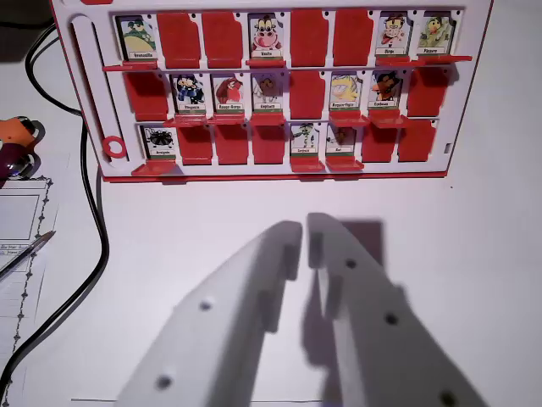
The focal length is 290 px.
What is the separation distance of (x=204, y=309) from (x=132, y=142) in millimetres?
217

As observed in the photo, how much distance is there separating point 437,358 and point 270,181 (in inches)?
8.68

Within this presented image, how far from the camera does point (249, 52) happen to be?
22.5 cm

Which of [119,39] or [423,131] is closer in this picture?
[119,39]

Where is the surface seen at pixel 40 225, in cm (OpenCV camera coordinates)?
(-21.0, 3.0, 26.7)

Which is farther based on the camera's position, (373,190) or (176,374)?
(373,190)

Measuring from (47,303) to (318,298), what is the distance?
0.222 metres

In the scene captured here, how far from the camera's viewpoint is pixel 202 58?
225mm

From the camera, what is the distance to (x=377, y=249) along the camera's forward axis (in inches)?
9.89

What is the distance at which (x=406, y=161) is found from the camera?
10.46 inches

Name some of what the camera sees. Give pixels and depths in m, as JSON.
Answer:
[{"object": "paper sheet", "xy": [21, 225], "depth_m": 0.267}, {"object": "red game board", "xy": [271, 174], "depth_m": 0.274}]

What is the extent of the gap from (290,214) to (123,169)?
15.7 cm

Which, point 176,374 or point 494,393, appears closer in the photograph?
point 176,374

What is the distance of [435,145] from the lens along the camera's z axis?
258mm

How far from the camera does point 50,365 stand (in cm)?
22.5

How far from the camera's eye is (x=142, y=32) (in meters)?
0.219

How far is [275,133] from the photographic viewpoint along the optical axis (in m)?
0.252

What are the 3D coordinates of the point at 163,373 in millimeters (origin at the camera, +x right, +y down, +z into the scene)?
(-24, 40, 64)
